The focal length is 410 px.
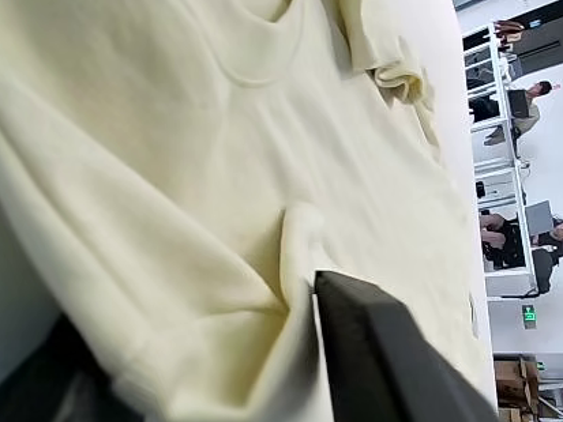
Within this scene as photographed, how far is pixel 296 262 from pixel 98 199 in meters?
0.059

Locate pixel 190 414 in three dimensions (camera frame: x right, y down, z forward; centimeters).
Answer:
(-1.4, 3.2, 6.2)

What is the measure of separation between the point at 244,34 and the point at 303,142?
42mm

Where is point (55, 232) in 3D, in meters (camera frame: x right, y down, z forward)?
(-0.033, 0.003, 0.058)

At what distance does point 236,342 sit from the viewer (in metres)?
0.079

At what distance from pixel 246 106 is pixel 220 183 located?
3.1 centimetres

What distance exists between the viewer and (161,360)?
6.0 centimetres

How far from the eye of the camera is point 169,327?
0.217 ft

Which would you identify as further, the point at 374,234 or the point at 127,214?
the point at 374,234

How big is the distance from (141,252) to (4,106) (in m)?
0.029

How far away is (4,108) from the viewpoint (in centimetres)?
5.9

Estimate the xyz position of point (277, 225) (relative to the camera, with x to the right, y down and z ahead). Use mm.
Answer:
(-1, 4, 125)

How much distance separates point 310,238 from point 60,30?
8.4 centimetres

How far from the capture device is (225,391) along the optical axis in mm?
70

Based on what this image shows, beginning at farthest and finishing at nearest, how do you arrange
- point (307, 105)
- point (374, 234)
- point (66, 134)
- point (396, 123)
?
1. point (396, 123)
2. point (374, 234)
3. point (307, 105)
4. point (66, 134)

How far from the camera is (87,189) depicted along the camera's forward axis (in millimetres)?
64

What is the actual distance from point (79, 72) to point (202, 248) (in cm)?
3.8

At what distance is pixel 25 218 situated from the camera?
0.190 feet

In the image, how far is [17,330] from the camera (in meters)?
0.061

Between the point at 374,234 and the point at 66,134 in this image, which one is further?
the point at 374,234

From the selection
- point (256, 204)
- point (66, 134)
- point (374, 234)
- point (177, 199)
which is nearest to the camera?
point (66, 134)

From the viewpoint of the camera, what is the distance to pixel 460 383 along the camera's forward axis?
0.063m

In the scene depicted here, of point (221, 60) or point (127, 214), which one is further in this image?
point (221, 60)
